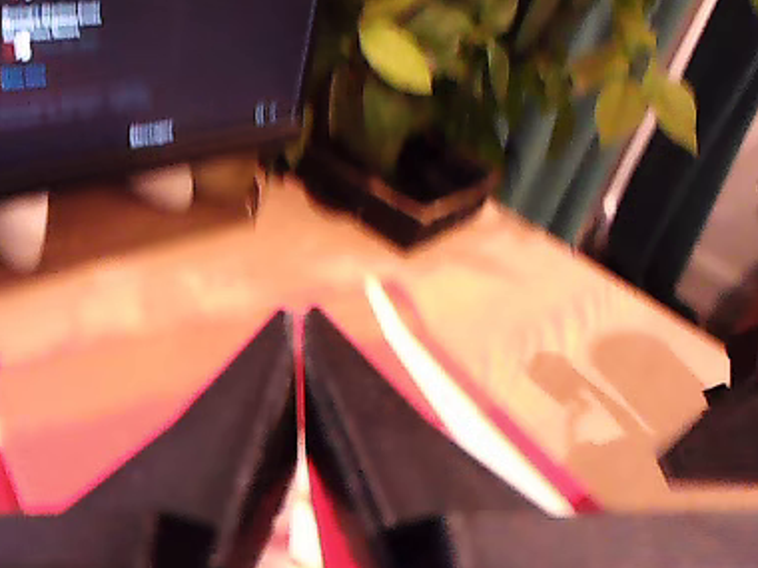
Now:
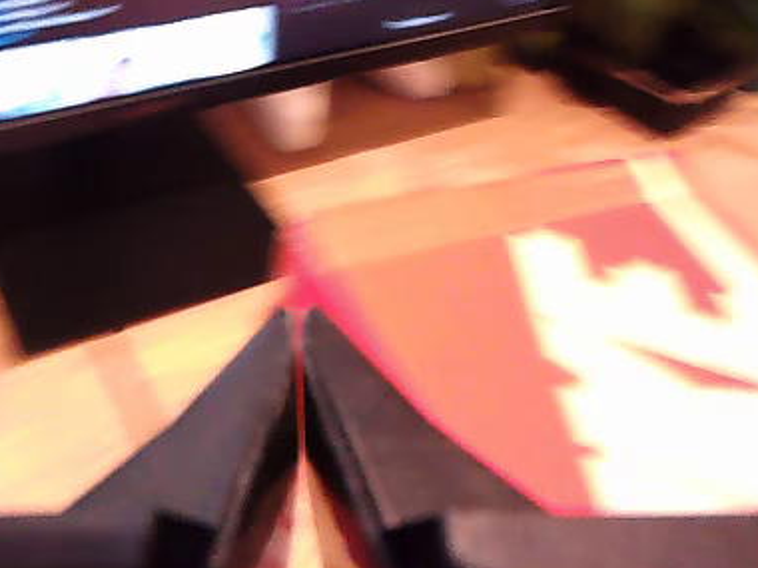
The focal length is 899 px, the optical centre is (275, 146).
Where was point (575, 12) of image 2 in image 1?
[325, 126]
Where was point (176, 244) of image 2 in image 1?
out of view
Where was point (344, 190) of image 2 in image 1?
[72, 312]
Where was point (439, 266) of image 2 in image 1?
[139, 426]
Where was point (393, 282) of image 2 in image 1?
[81, 450]
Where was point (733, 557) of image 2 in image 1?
on the gripper
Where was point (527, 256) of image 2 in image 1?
hidden
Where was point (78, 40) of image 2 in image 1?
out of view
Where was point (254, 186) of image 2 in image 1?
out of view
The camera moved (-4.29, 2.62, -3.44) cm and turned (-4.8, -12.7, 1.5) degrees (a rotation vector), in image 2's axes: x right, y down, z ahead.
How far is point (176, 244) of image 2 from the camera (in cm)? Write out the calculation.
Match in image 1: out of view, so can't triangulate
Depth by eye ~ 53.4 cm
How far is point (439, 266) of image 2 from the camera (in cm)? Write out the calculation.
Match in image 1: (139, 426)
Lens distortion: small
With the camera's turn undone = (139, 426) rotated by (4.8, 12.7, -1.5) degrees = (346, 344)
Shift in x = 346 - 439 = -93 px
Pixels from centre = 346 - 275 = 71 px
Depth = (focal length * move right - pixels from centre * move ahead) / shift = (899 * (-4.29) - 71 * (-3.44)) / (-93) = (-3856.71 - (-244.24)) / (-93) = -3612.47 / (-93) = 38.8 cm
